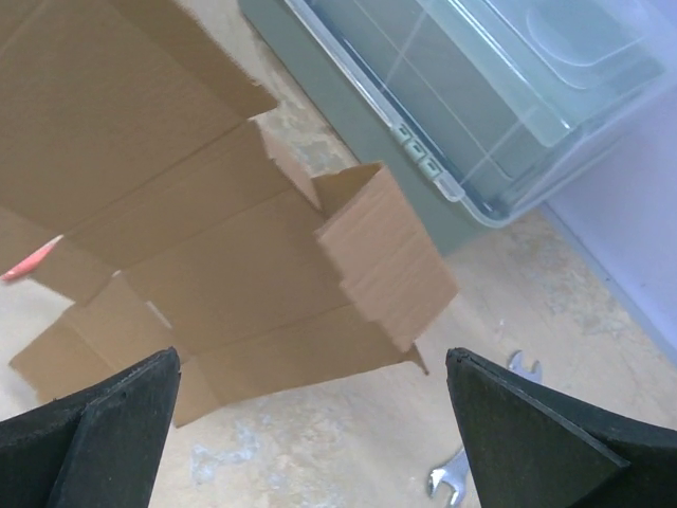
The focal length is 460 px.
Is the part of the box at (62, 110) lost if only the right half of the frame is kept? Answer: yes
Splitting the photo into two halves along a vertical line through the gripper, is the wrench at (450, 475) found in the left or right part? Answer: right
